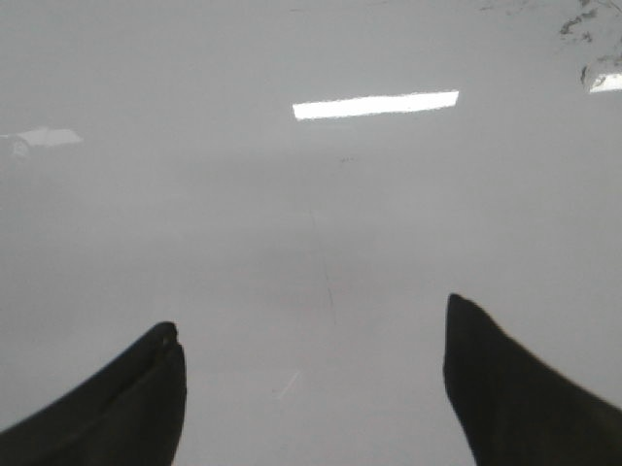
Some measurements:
Query: In this picture, how far from the camera is the surface at (473, 17), in cm?
Result: 31.1 cm
Query: Is the camera more than 4.5 cm away from the surface at (177, 388)? (Y/N)
Result: Y
Query: Which is at less depth: the surface at (443, 74) or the surface at (128, 340)?
Result: The surface at (443, 74)
Query: Distance of the surface at (362, 65) from the lens, in cm?
Result: 31.9 cm
